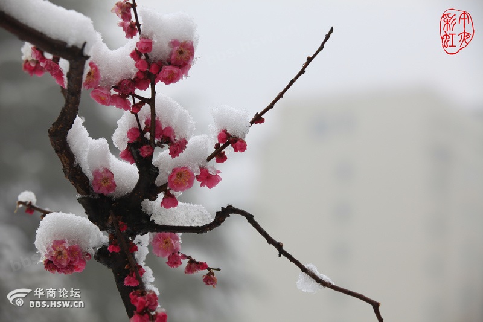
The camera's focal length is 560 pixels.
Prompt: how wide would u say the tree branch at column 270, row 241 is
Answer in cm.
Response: 0.8 centimeters

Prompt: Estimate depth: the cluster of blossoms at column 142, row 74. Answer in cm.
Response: 44.9 centimeters

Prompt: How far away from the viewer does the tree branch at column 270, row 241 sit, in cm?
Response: 46.3 centimeters

